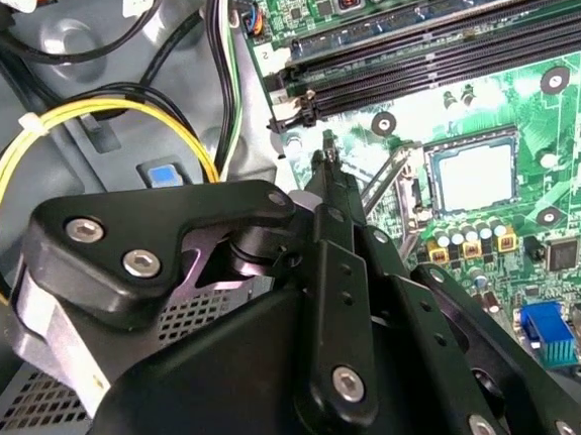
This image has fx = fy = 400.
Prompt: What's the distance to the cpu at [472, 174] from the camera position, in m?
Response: Roughly 0.191 meters from the viewpoint.

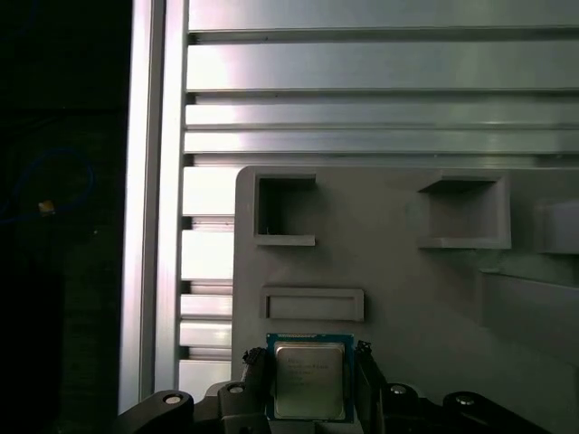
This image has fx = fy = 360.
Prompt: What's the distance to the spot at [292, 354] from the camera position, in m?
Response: Roughly 0.152 meters from the viewpoint.

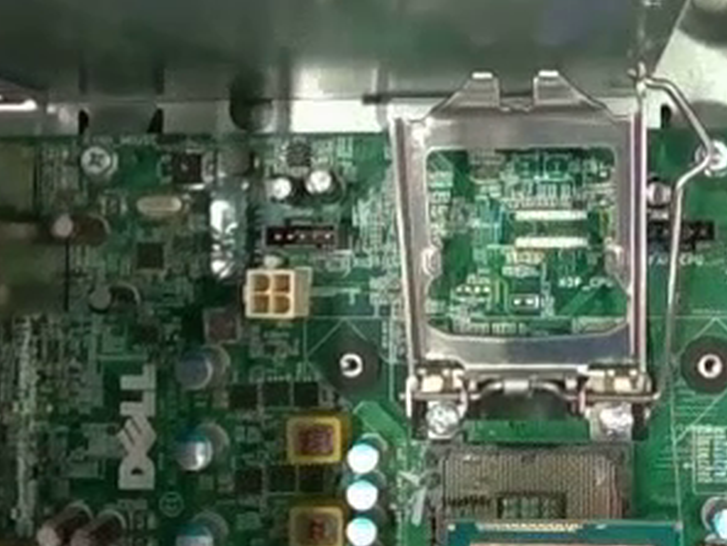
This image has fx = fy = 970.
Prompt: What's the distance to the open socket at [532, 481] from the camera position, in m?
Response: Roughly 0.199 meters from the viewpoint.

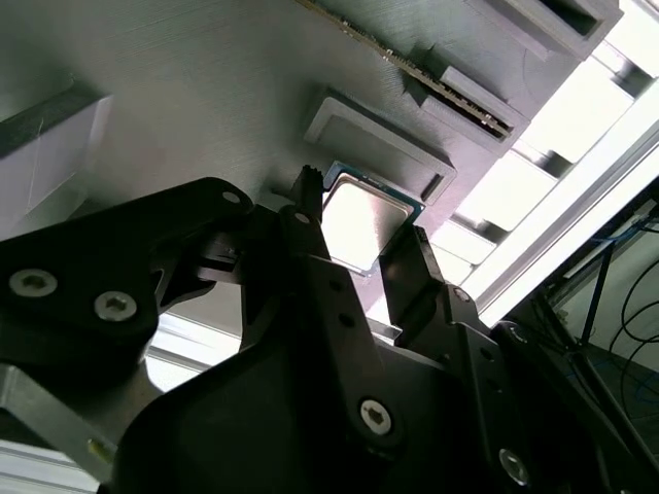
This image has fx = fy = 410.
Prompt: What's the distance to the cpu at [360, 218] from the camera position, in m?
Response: Roughly 0.161 meters from the viewpoint.

